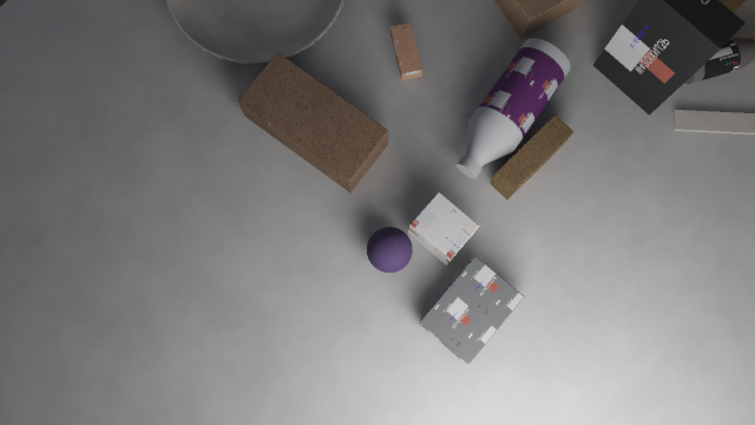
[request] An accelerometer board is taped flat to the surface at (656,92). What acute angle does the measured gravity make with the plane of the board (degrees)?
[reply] 0
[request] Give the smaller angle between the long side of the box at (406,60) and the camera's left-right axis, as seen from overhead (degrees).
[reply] 78
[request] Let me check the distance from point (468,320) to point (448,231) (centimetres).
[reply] 10.8
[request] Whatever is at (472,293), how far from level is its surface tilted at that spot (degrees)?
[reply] 0
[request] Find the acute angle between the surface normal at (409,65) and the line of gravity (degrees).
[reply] 2
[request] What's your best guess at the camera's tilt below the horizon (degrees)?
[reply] 78
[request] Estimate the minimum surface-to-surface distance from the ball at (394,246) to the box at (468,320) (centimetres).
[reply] 5.6
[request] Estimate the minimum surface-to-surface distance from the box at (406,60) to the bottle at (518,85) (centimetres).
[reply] 9.0
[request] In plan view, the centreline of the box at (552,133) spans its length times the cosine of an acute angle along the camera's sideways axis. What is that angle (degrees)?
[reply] 45
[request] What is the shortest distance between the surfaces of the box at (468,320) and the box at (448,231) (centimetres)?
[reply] 1.9
